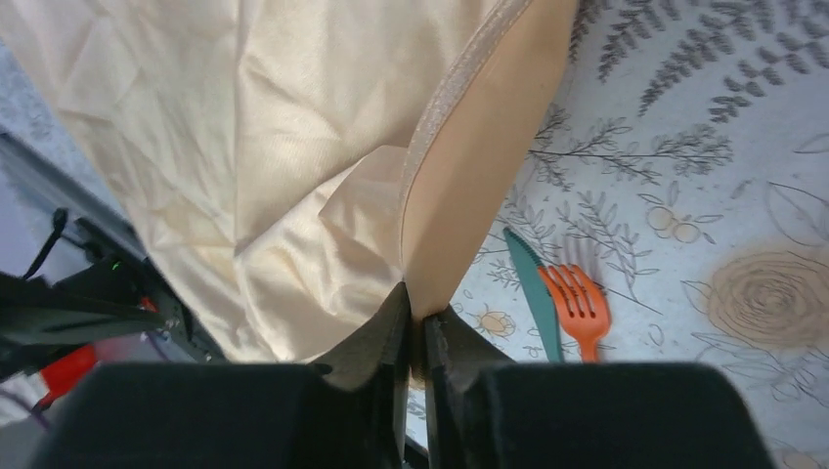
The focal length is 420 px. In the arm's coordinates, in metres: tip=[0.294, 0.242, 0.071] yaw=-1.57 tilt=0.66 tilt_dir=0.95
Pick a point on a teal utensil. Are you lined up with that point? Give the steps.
Teal utensil: at (528, 263)
Spot straight below the gripper: (493, 218)
Error right in the image ≈ 0.020 m
Error up in the image ≈ -0.017 m
Image right, in the arm's axes = (cos(yaw), sin(yaw)) = (cos(-1.57), sin(-1.57)) = (0.001, -1.000)
Image up, in the arm's axes = (-sin(yaw), cos(yaw)) = (1.000, 0.001)
Move = error right * image right + error up * image up = 0.020 * (0.001, -1.000) + (-0.017) * (1.000, 0.001) = (-0.017, -0.020) m
Goal = tip + move = (0.294, 0.242) + (-0.017, -0.020) = (0.277, 0.222) m
Length of the move = sqrt((-0.017)^2 + (-0.020)^2) = 0.026 m
Lined up (within 0.02 m)? 0.026 >= 0.02, so no
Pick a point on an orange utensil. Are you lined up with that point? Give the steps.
Orange utensil: at (577, 295)
Spot straight below the gripper: (493, 218)
Error right in the image ≈ 0.044 m
Error up in the image ≈ -0.027 m
Image right, in the arm's axes = (cos(yaw), sin(yaw)) = (cos(-1.57), sin(-1.57)) = (0.001, -1.000)
Image up, in the arm's axes = (-sin(yaw), cos(yaw)) = (1.000, 0.001)
Move = error right * image right + error up * image up = 0.044 * (0.001, -1.000) + (-0.027) * (1.000, 0.001) = (-0.027, -0.044) m
Goal = tip + move = (0.294, 0.242) + (-0.027, -0.044) = (0.267, 0.198) m
Length of the move = sqrt((-0.027)^2 + (-0.044)^2) = 0.052 m
Lined up (within 0.02 m)? 0.052 >= 0.02, so no
